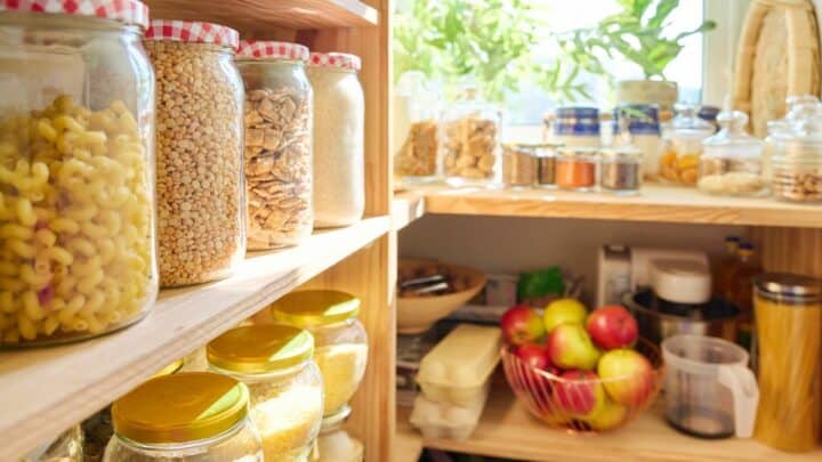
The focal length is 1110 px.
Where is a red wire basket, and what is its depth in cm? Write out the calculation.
Location: (583, 394)
Edge pixels: (514, 392), (657, 394)
Apparent size = sqrt((657 - 514)^2 + (394 - 392)^2) = 143 px
Real size: about 20.0 cm
Depth = focal length * real size / apparent size = 1110 * 20.0 / 143 = 155.2 cm
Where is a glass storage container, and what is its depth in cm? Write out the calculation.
Location: (199, 152)
Edge pixels: (194, 24), (201, 282)
Apparent size = sqrt((201 - 194)^2 + (282 - 24)^2) = 258 px
Real size: about 21.6 cm
Depth = focal length * real size / apparent size = 1110 * 21.6 / 258 = 92.9 cm
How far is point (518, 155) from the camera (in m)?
1.684
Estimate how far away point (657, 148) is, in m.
1.812
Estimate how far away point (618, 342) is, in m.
1.617
